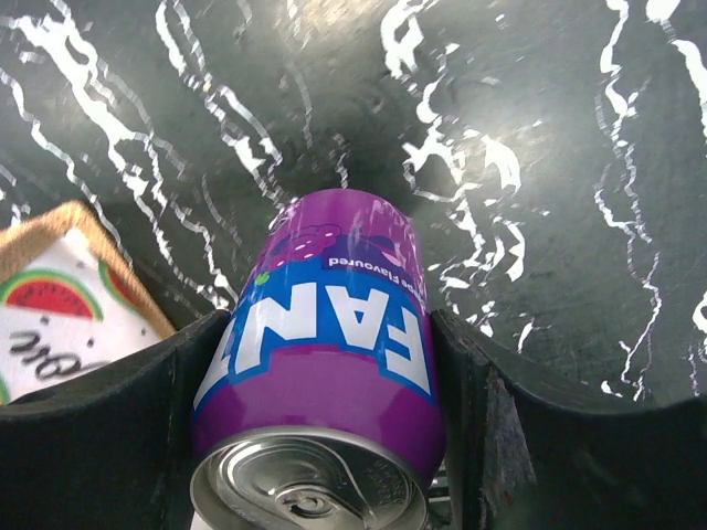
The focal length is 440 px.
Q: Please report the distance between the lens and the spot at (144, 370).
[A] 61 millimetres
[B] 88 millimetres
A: B
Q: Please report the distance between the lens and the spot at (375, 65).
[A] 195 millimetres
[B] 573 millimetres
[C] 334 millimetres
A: A
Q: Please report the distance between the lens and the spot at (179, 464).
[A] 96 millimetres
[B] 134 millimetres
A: A
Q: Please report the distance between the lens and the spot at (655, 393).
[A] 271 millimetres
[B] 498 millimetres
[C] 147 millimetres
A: A
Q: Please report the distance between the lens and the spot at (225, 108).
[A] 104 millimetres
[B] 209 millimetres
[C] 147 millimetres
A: B
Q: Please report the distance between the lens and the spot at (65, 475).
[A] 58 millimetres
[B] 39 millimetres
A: A
